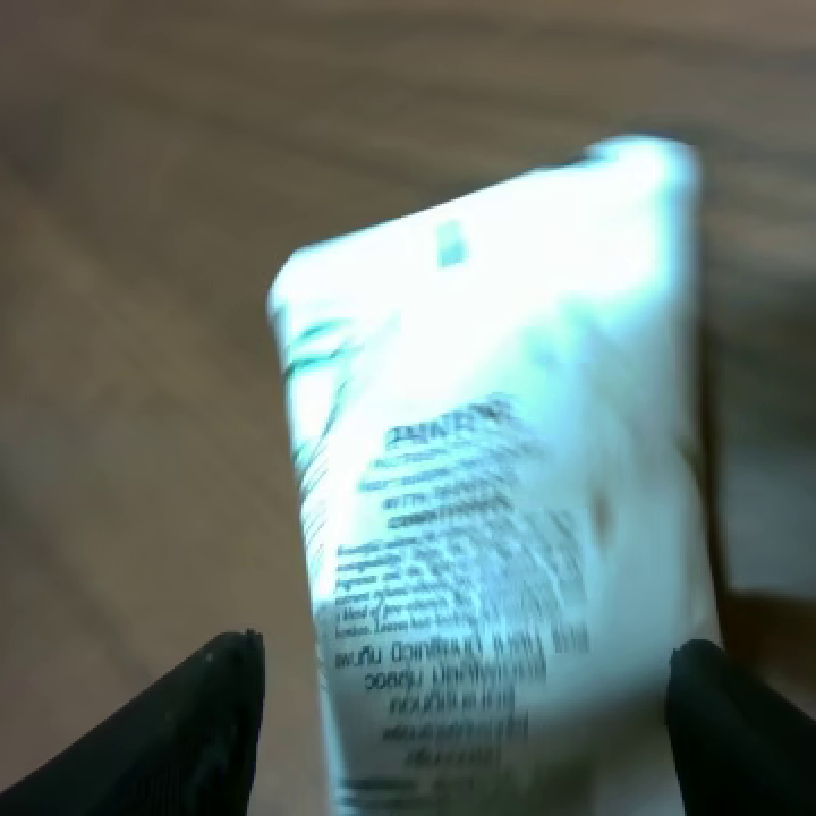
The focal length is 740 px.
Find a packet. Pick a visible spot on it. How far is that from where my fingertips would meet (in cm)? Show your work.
Where the fingertips would meet: at (465, 675), depth ~ 9.5 cm
Packet: at (486, 320), depth ~ 11.3 cm
Ahead = object depth - fingertip depth = 11.3 - 9.5 = 1.8 cm
Right of the fingertips ~ 0.3 cm
Down from the fingertips ~ -4.8 cm
Total distance = sqrt(ahead**2 + right**2 + down**2) = sqrt(1.8**2 + 0.3**2 + (-4.8)**2) = 5.1 cm
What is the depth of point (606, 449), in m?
0.106
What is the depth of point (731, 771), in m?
0.073
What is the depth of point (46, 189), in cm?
20.7
